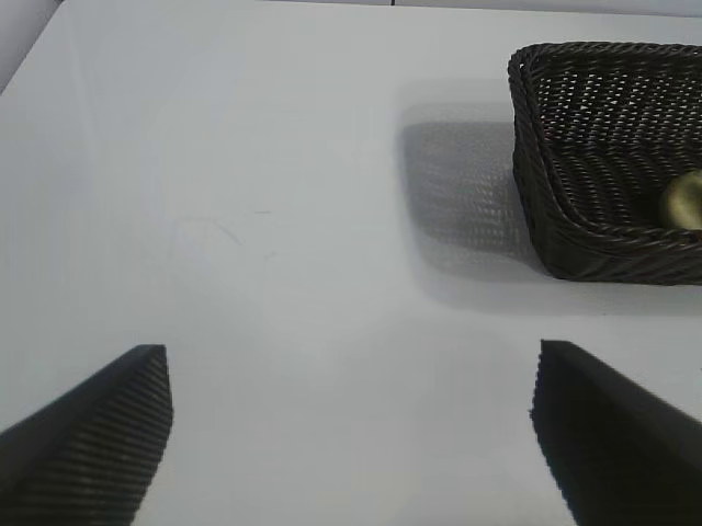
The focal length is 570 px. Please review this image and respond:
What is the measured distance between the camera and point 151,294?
0.349 metres

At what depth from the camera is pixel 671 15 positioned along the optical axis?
636mm

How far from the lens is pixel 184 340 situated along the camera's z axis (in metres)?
0.330

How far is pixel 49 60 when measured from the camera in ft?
1.611

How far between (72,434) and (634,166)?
0.479 meters

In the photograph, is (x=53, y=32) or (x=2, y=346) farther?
(x=53, y=32)

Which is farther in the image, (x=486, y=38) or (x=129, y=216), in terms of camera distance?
(x=486, y=38)

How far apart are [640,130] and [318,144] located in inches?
10.46

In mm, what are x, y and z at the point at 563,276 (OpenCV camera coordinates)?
(137, 19, 380)

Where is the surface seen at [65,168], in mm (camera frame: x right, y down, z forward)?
(-211, -58, 412)

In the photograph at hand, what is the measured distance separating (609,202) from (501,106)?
126mm

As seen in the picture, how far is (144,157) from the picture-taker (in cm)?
42.5

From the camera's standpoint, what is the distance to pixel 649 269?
35.9 cm

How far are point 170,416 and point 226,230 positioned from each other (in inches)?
10.75

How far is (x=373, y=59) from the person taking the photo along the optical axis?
20.79 inches

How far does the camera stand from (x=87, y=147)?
0.427 m

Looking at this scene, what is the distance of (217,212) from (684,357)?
0.315m

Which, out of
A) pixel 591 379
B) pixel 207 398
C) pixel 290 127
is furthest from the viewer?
pixel 290 127

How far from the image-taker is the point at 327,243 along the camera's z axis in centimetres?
38.6

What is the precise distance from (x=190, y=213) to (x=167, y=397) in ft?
0.949

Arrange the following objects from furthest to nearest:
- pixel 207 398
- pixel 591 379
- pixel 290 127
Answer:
pixel 290 127 > pixel 207 398 > pixel 591 379

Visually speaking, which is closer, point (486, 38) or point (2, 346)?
point (2, 346)

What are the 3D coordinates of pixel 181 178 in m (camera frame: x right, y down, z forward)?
(-0.128, -0.052, 0.414)
